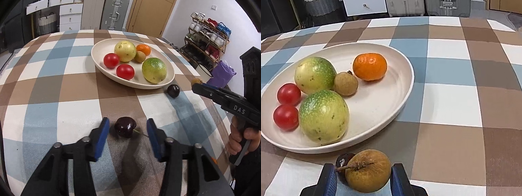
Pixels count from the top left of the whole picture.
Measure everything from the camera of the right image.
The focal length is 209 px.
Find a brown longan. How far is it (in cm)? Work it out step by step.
Pixel: (369, 170)
Edges: (348, 185), (388, 157)
Size in pixels = sqrt((388 - 348)**2 + (185 - 157)**2) = 49 px
True size ~ 2.8 cm
Depth = focal length * true size / size in pixels = 209 * 2.8 / 49 = 11.9 cm
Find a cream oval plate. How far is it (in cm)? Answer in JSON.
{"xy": [397, 74], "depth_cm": 25.6}
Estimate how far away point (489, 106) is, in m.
0.20
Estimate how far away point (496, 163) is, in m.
0.15
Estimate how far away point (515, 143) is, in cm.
16.0
